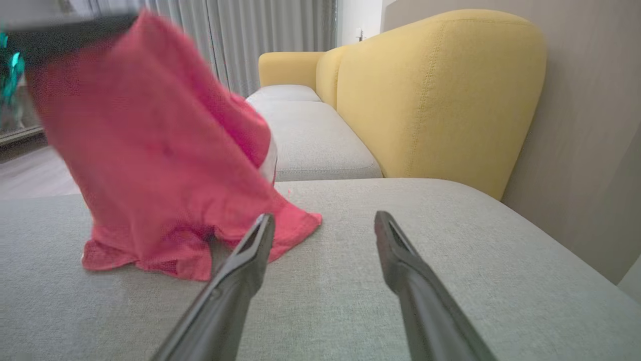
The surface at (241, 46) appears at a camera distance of 122.8 in.
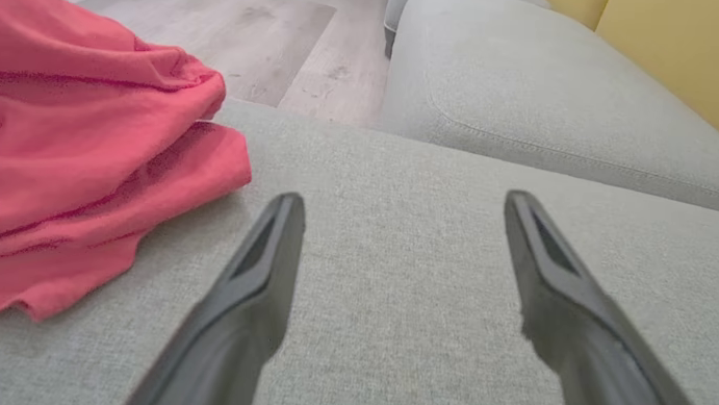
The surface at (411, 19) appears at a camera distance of 47.1 in.
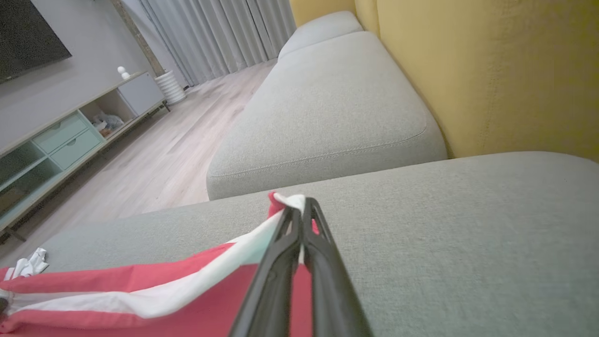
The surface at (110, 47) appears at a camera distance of 98.1 in.
